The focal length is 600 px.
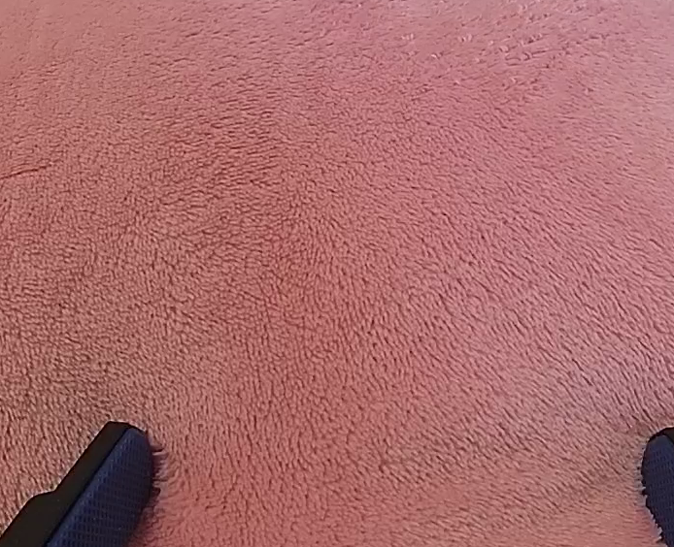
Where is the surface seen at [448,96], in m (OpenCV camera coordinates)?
(0.031, -0.050, 0.163)

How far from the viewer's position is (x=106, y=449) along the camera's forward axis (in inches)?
3.63

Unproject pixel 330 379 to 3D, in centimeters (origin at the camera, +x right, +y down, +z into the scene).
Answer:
(-0.1, 2.0, 11.4)

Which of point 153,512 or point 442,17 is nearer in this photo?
point 153,512

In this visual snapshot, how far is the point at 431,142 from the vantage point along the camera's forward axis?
15.2 centimetres

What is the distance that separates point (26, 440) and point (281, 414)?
5.4 cm

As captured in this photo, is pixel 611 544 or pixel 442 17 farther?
pixel 442 17

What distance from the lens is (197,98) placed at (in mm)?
167

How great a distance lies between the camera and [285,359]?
0.385ft

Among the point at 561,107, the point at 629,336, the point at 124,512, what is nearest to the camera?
the point at 124,512

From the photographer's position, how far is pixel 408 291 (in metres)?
0.125

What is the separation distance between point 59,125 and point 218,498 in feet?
0.405

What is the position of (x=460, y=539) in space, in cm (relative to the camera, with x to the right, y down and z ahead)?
(2.1, 4.6, 9.5)

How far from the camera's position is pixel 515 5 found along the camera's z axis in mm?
194

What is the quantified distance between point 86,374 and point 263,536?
50 millimetres

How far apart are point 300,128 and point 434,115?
0.037 metres

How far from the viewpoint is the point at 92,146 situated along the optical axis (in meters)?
0.158

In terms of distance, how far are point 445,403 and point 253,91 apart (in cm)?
10.6

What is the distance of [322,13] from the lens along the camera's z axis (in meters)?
0.193

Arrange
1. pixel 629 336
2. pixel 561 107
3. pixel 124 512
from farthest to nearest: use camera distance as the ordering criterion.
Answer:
pixel 561 107
pixel 629 336
pixel 124 512

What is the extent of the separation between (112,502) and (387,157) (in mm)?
103

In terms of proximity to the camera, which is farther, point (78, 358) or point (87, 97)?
point (87, 97)

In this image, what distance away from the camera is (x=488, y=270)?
0.418ft
